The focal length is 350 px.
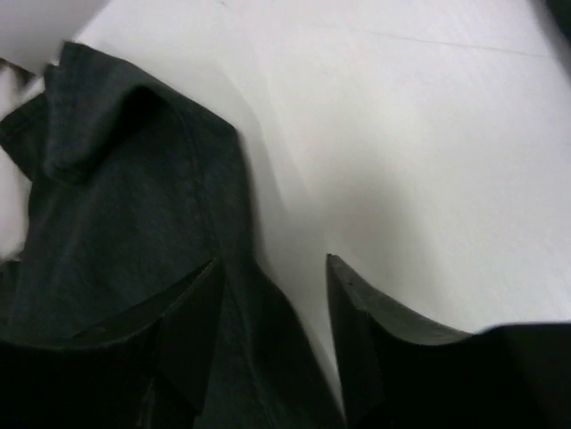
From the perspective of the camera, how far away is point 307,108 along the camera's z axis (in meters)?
0.17

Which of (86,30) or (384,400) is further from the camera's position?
(86,30)

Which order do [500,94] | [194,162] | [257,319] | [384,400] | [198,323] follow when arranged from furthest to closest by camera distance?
[194,162] > [257,319] > [500,94] > [198,323] > [384,400]

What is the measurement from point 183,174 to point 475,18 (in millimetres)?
157

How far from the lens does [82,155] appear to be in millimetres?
230

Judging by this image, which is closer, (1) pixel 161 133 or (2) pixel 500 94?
(2) pixel 500 94

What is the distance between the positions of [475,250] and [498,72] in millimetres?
68

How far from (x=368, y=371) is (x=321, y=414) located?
8.7cm

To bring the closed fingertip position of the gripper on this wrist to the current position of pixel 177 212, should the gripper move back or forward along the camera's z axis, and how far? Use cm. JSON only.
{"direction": "forward", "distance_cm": 4.8}

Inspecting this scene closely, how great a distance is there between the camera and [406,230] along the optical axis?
0.462 ft

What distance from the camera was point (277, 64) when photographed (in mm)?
186

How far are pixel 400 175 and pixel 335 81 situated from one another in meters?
0.06

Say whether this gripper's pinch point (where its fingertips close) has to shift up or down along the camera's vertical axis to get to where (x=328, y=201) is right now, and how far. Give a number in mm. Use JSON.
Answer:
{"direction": "up", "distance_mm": 26}

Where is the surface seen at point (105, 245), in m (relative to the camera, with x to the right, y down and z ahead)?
(-0.114, 0.018, 0.219)

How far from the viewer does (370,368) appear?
0.07 m

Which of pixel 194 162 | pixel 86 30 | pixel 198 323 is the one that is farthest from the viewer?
pixel 86 30

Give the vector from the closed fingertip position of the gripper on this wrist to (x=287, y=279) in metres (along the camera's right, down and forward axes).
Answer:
(0.005, 0.009, 0.014)

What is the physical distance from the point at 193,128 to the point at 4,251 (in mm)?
232

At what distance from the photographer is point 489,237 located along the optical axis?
126 millimetres

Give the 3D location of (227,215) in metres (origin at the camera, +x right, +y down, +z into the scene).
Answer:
(-0.030, -0.001, 0.177)

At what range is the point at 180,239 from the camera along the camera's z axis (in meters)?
0.19

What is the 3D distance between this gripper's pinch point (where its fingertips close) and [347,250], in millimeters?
31

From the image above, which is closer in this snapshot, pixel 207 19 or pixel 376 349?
pixel 376 349

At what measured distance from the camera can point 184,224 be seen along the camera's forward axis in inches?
7.59

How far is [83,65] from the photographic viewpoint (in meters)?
0.25

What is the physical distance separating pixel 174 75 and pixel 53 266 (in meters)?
0.16

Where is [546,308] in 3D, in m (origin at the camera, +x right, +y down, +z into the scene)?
(0.086, 0.030, 0.116)
